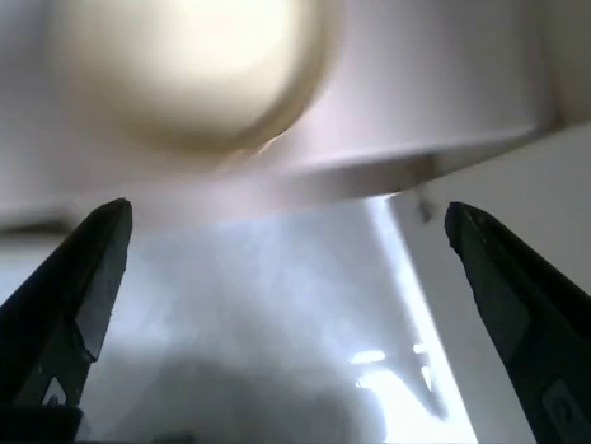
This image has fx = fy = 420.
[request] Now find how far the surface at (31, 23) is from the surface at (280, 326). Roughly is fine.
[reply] 50 cm.
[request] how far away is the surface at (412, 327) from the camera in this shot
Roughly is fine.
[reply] 64 cm.
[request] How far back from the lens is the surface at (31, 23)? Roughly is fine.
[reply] 24 cm.
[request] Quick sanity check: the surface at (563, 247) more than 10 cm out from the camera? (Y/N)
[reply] Y.
